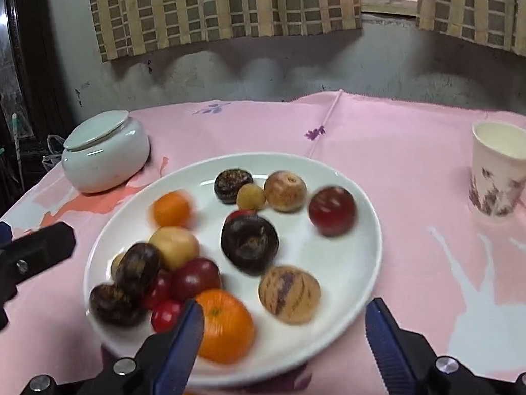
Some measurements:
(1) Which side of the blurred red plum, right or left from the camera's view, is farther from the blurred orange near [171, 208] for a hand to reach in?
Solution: right
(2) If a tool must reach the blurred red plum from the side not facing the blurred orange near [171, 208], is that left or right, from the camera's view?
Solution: right
